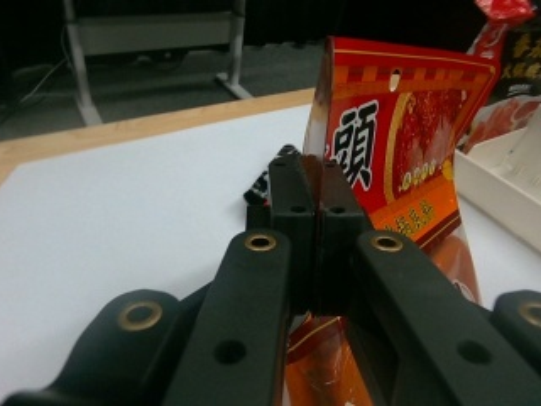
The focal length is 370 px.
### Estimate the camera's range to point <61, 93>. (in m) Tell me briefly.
It's about 1.750 metres away.

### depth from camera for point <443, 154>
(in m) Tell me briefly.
0.188 metres, roughly.

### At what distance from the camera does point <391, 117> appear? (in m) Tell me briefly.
The camera is 0.144 metres from point <391, 117>.

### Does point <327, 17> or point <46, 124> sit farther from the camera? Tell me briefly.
It's point <327, 17>.

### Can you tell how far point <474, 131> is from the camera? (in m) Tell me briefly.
Depth: 0.431 metres.

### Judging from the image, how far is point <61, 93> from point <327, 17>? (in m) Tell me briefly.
It's about 1.853 metres.

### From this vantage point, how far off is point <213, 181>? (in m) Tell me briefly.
Roughly 0.388 metres from the viewpoint.

